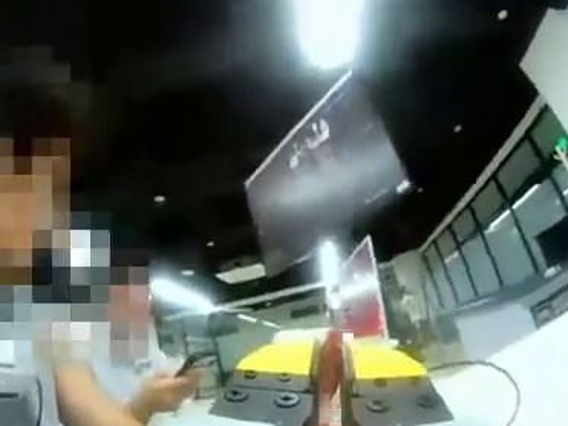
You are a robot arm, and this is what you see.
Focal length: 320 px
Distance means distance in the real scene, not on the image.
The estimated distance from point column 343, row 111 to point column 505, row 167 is 4.1 m.
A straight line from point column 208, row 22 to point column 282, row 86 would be 0.7 m long.
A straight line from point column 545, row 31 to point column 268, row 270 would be 2.9 m long.
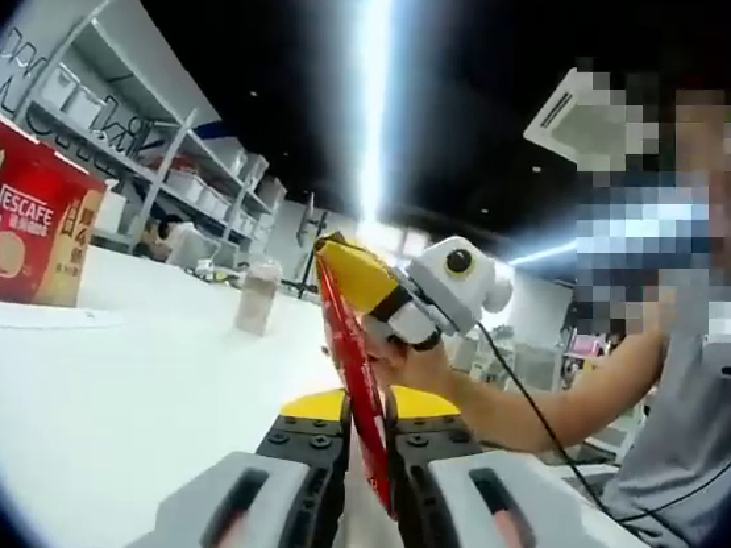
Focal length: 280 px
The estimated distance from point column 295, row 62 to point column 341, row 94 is 0.5 m.
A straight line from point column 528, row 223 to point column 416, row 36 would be 3.0 m long.
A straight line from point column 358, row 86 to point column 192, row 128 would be 2.0 m long.
